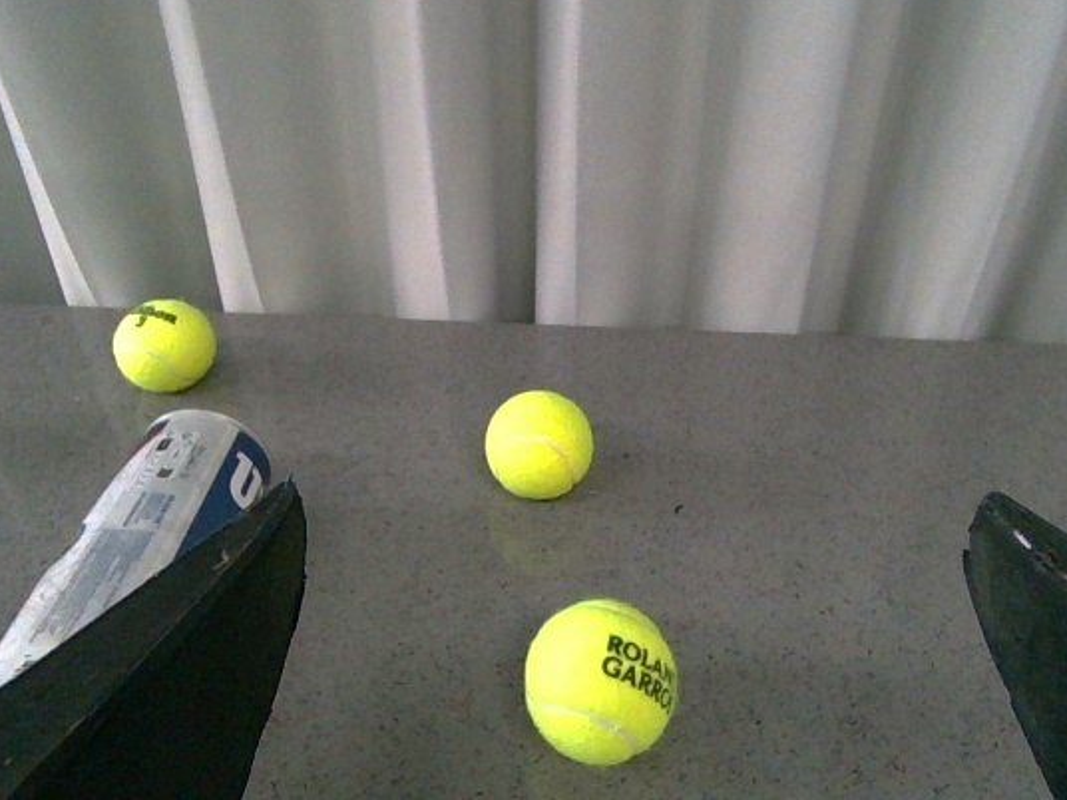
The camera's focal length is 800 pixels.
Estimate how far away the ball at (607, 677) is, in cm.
34.2
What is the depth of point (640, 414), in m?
0.599
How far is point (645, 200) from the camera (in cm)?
67.3
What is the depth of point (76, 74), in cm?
62.0
